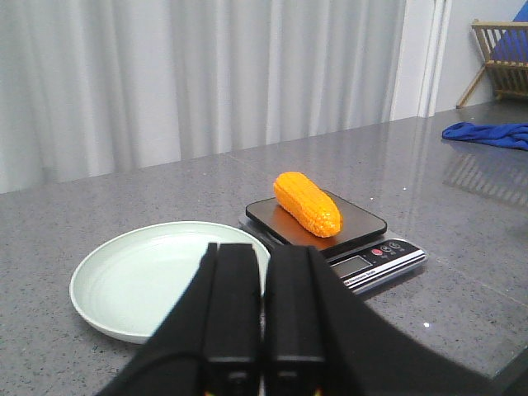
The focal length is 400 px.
For the corn located at column 299, row 195, is its width over 100 millimetres? Return a boolean. Answer: False
camera to the corn located at column 299, row 195 distance pls
Answer in millimetres. Reply in plain English. Answer: The camera sees the corn located at column 299, row 195 at a depth of 483 millimetres.
In this picture, how far from the camera is the scale located at column 367, row 255 (millimetres)? Reply in plain English. Answer: The scale located at column 367, row 255 is at a depth of 451 millimetres.
